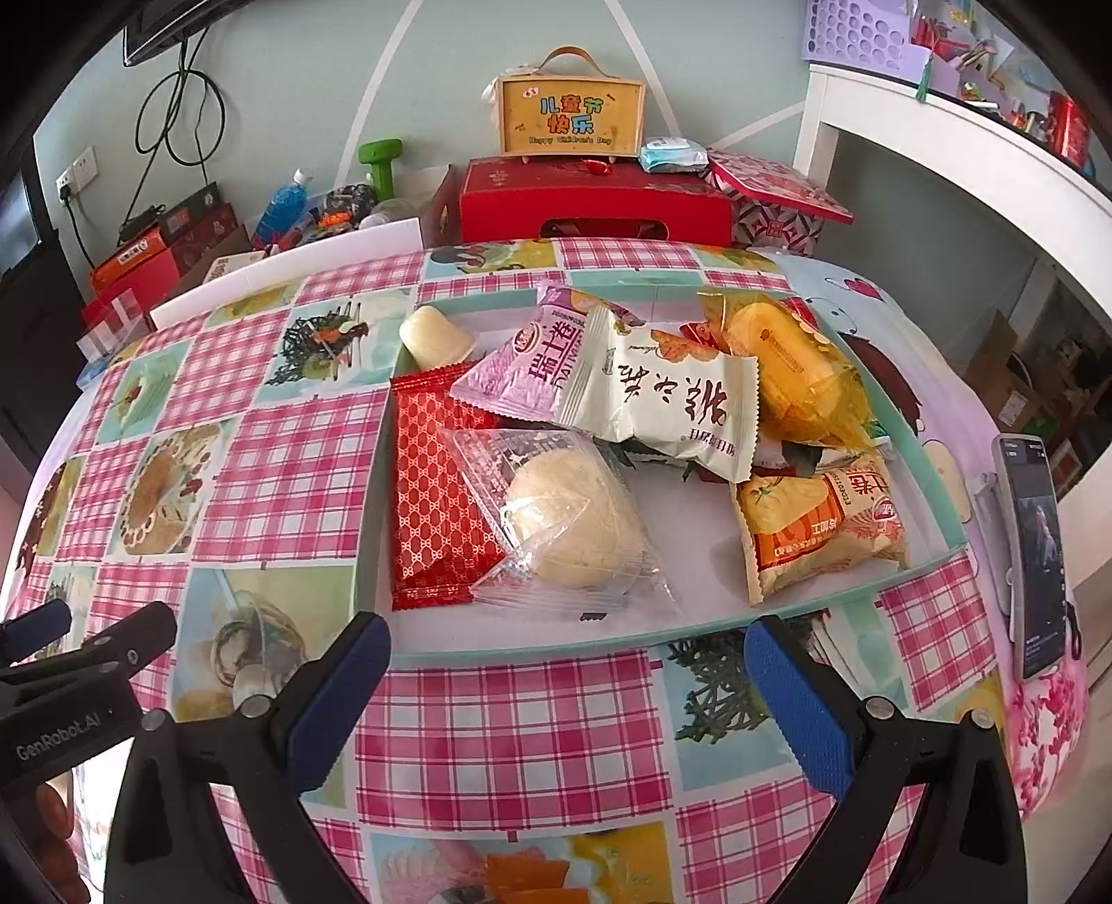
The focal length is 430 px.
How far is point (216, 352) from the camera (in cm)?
28.4
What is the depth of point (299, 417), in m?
0.245
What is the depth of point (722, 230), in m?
0.438
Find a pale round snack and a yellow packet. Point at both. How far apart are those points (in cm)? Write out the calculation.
Pale round snack: pixel (569, 487), depth ≈ 15.0 cm
Yellow packet: pixel (812, 393), depth ≈ 16.4 cm
Gap in the image plane ≈ 11.6 cm
Depth gap = 16.4 − 15.0 = 1.4 cm
Straight-line distance = √(gap in the image plane² + depth gap²) = √(11.6² + 1.4²) = 11.7 cm
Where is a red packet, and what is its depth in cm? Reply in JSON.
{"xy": [442, 541], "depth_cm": 18.1}
